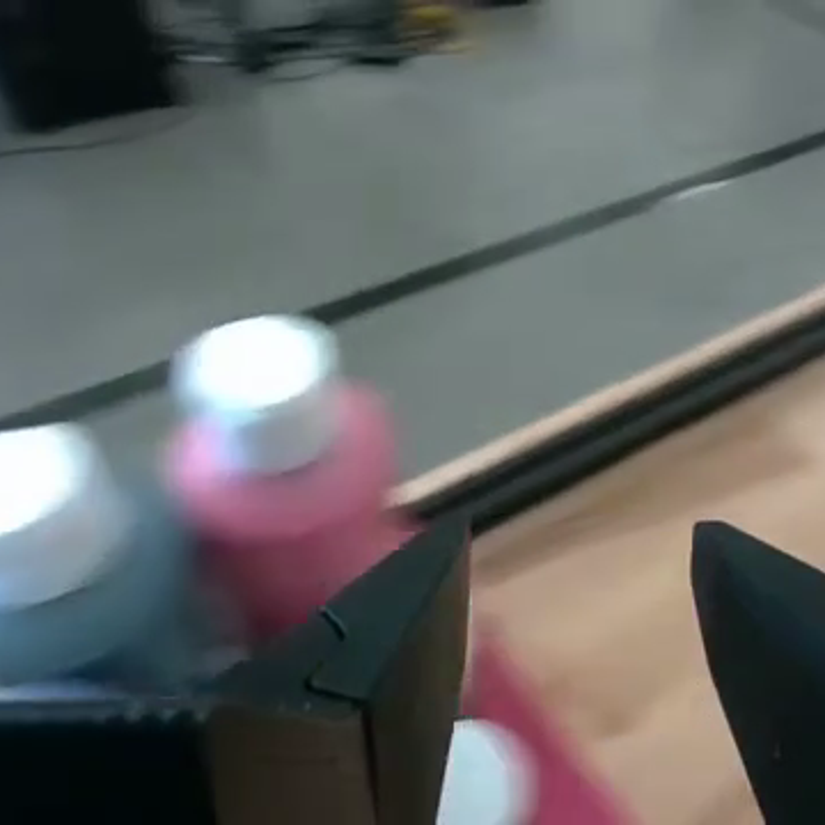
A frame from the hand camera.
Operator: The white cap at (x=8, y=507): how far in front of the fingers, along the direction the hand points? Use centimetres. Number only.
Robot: 1.7
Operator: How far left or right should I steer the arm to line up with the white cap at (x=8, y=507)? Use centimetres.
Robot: left: 9.8
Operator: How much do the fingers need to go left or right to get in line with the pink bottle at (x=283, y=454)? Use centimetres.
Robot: left: 5.9
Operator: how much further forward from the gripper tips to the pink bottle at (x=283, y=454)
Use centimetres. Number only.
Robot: 4.8
